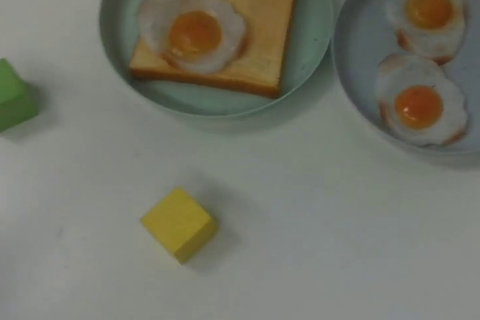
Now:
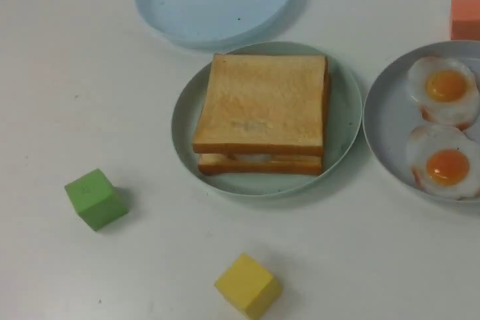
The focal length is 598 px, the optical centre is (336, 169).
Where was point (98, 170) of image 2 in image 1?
[4, 60]
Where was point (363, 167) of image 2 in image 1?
[325, 93]
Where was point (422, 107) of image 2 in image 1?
[399, 31]
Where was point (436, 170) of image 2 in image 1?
[405, 109]
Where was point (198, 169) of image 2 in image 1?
[129, 72]
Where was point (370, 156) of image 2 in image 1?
[335, 82]
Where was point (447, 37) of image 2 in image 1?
out of view
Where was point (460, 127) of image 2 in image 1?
[438, 61]
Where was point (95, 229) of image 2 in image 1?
out of view
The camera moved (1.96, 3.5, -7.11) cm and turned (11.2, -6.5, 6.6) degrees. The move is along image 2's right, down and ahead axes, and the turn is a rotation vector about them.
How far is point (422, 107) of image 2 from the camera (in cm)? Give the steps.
Match in image 1: (399, 31)
Lens distortion: small
With the camera's turn undone = (399, 31) rotated by (-11.2, 6.5, -6.6) degrees = (457, 139)
Disparity in x = 457 - 422 = 35 px
Pixels from centre = 457 - 336 = 121 px
Depth = (focal length * move right - pixels from centre * move ahead) / disparity = (598 * 1.96 - 121 * (-7.11)) / 35 = (1172.08 - (-860.31)) / 35 = 2032.39 / 35 = 58.1 cm
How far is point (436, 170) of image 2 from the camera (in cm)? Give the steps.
Match in image 1: (405, 109)
Lens distortion: small
With the camera's turn undone = (405, 109) rotated by (-11.2, 6.5, -6.6) degrees = (474, 214)
Disparity in y = 214 - 170 = 44 px
Pixels from centre = 214 - 169 = 45 px
Depth = (focal length * move down - pixels from centre * move ahead) / disparity = (598 * 3.5 - 45 * (-7.11)) / 44 = (2093 - (-319.95)) / 44 = 2412.95 / 44 = 54.8 cm
